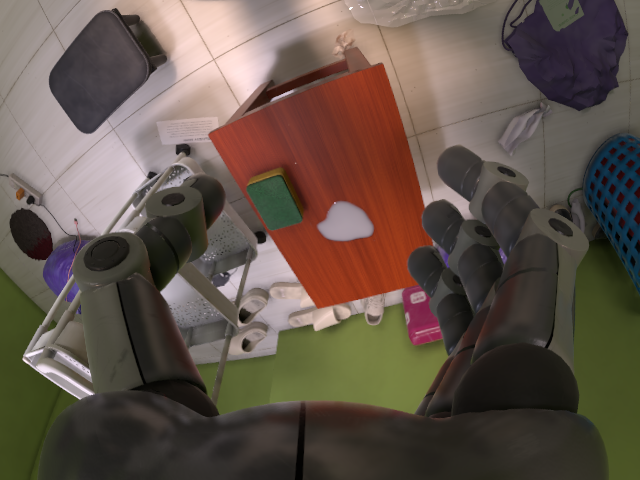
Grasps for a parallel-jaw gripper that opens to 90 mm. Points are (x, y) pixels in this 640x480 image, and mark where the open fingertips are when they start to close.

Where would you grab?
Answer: [[245, 188], [296, 177]]

